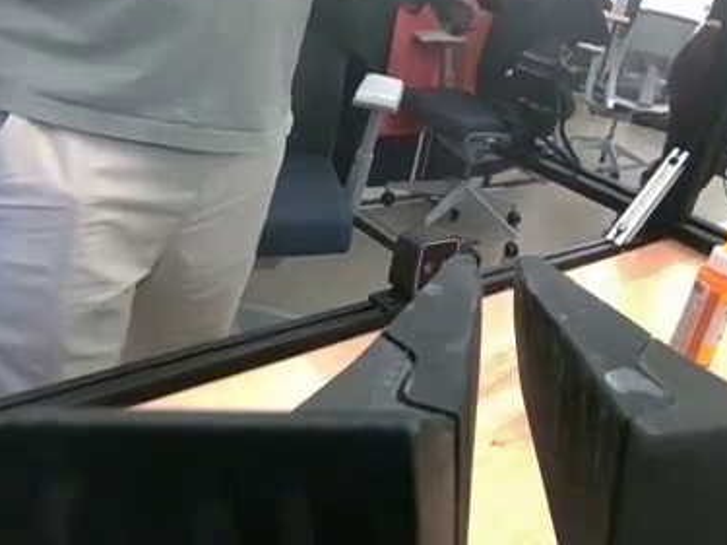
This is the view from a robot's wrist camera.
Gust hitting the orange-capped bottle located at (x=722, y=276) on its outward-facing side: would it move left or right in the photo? Left.
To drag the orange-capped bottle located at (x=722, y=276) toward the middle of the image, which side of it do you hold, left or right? Left.
